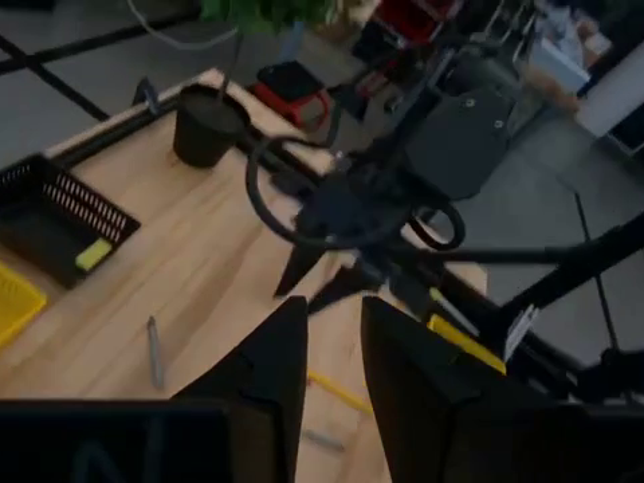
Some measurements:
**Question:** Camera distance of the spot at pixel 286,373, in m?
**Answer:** 0.067 m

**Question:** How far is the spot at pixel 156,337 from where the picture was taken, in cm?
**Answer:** 49.6 cm

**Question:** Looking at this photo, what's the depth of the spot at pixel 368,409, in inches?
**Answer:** 23.3 in

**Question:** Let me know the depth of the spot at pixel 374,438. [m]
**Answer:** 0.576 m

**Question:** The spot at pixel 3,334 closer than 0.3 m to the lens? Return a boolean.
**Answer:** false

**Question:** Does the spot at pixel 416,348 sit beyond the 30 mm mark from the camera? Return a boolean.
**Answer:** true

